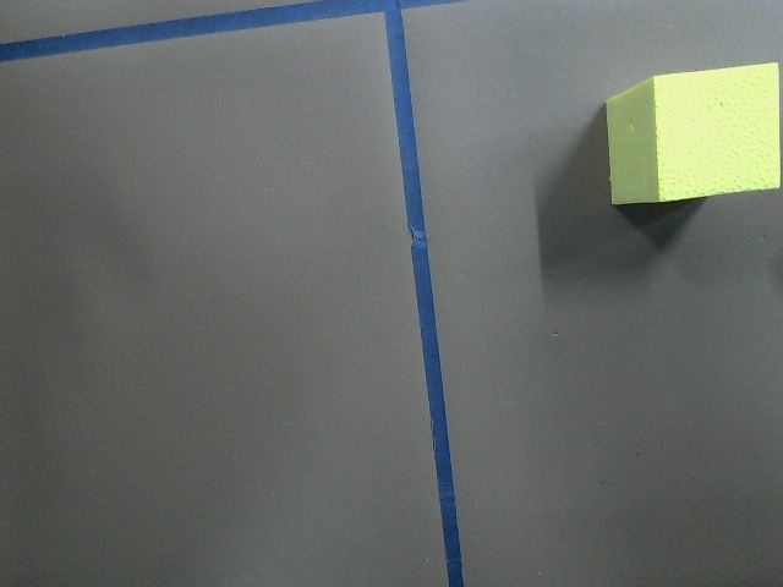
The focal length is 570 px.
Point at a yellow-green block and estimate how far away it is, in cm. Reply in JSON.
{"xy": [695, 136], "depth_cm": 27.0}
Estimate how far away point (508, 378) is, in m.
0.352
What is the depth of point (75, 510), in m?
0.364
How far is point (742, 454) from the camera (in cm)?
35.9
